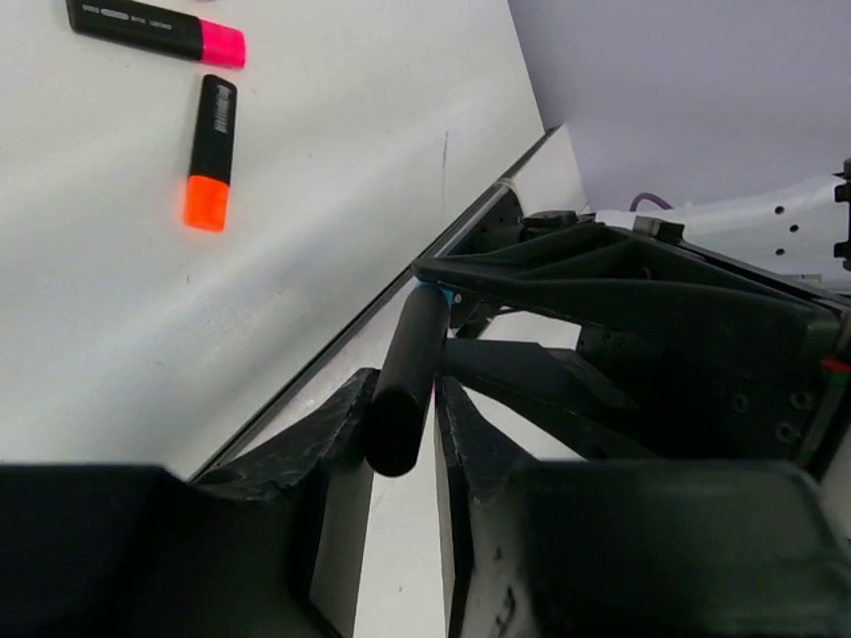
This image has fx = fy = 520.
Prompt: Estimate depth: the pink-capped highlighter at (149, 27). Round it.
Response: 32cm

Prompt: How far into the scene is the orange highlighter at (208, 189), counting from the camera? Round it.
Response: 35cm

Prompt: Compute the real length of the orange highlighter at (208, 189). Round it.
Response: 11cm

